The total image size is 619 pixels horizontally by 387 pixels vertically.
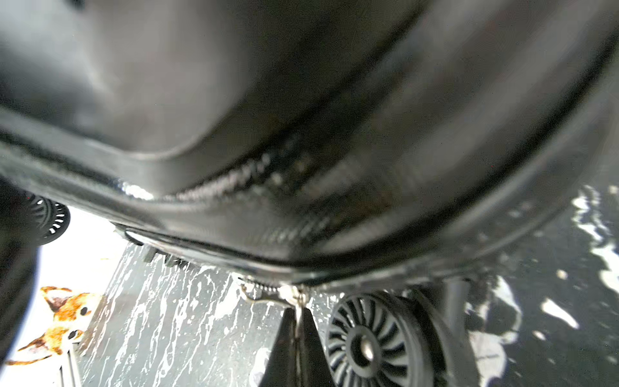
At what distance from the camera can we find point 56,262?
0.471 metres

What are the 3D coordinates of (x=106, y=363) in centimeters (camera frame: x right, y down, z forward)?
(-31.8, 25.5, 35.1)

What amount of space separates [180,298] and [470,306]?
1.036ft

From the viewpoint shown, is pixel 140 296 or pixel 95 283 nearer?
pixel 140 296

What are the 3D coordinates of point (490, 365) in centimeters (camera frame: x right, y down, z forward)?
(9.2, 7.7, 10.5)

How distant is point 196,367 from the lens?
0.735 feet

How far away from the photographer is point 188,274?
0.302m

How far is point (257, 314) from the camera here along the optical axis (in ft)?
0.666

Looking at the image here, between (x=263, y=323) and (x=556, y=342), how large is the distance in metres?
0.184

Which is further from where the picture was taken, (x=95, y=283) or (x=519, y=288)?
(x=95, y=283)

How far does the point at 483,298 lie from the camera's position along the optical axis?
0.116 metres

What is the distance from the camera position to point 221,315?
0.761ft

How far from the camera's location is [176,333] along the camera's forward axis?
0.874 feet

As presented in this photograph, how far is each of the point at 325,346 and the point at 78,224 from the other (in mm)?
669

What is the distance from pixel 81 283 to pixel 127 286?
0.194 meters

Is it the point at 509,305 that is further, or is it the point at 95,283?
the point at 95,283

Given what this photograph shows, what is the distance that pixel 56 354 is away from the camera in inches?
18.58

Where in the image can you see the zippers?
[265,288]
